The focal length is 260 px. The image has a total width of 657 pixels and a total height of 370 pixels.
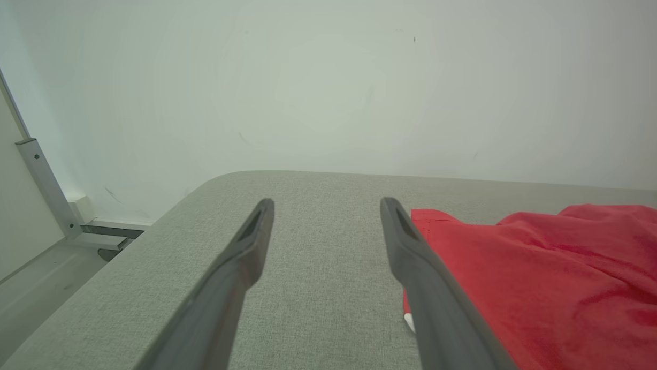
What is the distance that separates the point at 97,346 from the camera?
0.200 m

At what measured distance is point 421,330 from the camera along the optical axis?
71 millimetres

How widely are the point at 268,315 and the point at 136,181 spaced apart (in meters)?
0.770

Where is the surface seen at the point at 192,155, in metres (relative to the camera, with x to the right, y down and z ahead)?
(-0.375, -0.081, 0.716)

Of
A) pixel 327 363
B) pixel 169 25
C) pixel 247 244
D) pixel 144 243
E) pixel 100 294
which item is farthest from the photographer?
pixel 169 25

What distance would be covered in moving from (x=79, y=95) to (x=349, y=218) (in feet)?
2.738

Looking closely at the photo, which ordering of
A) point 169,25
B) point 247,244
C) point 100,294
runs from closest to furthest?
1. point 247,244
2. point 100,294
3. point 169,25

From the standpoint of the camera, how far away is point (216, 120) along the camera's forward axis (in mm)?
672

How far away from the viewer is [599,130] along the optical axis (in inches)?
23.51

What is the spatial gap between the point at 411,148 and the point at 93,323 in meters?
0.639

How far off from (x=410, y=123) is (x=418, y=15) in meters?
0.216

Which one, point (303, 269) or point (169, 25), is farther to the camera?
point (169, 25)

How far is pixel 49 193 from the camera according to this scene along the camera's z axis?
72.2 cm

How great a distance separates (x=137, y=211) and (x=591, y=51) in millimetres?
1249

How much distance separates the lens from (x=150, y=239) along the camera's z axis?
1.118ft

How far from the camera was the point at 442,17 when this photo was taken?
1.777 feet

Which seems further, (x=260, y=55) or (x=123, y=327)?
(x=260, y=55)

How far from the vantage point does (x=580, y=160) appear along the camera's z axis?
627 mm

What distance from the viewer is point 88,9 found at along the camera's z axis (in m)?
0.602

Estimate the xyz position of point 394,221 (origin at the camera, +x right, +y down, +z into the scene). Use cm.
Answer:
(2.4, 1.3, 9.7)

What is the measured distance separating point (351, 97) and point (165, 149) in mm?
526

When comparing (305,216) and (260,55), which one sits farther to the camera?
(260,55)

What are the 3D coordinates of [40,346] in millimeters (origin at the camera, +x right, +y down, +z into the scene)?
(-253, 141, 201)
